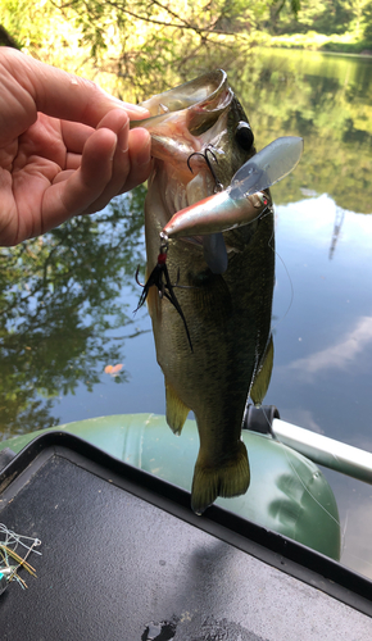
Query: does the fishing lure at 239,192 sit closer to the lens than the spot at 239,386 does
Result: yes
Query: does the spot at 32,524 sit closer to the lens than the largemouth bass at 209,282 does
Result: no
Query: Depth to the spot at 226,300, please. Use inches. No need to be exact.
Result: about 15 in
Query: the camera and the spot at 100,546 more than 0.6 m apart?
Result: no
